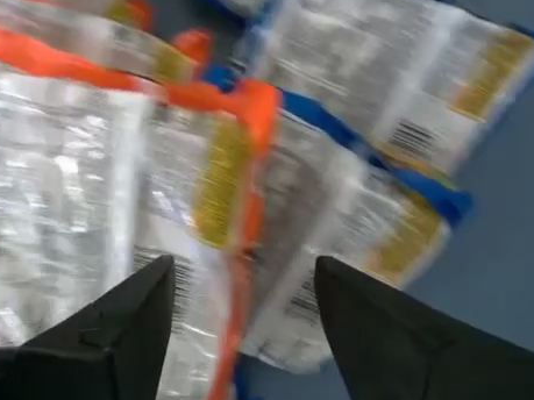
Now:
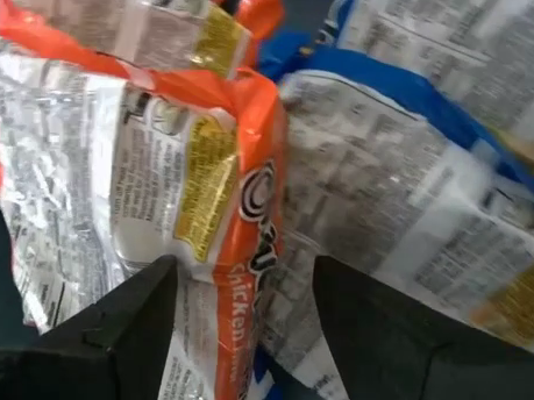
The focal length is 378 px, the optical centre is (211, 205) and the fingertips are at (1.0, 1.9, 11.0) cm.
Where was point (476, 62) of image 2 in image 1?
[341, 92]
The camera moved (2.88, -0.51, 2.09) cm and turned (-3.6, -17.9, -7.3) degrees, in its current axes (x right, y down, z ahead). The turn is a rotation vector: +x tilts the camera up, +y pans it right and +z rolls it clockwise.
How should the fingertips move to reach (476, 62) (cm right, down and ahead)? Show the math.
Same point in image 1: (341, 92)
Lens distortion: small
Without the rotation = (341, 92) rotated by (3.6, 17.9, 7.3) degrees = (519, 71)
Parallax in x = 519 - 476 = 43 px
Pixels from centre = 519 - 211 = 308 px
Depth = (focal length × move right - pixels from centre × move ahead) / parallax = (378 × 2.88 - 308 × 2.09) / 43 = (1088.64 - 643.72) / 43 = 444.92 / 43 = 10.3 cm
Right of the camera = (x - centre x) × depth / focal length = (476 - 211) × 10.3 / 378 = 7.2 cm
Down from the camera = (y - centre y) × depth / focal length = (62 - 205) × 10.3 / 378 = -3.9 cm
Offset = (right, down, depth) - fingertips = (7.2, -3.9, 10.3) - (1.0, 1.9, 11.0) = (6.2, -5.8, -0.7) cm
Would closing now pinch that exact spot? no
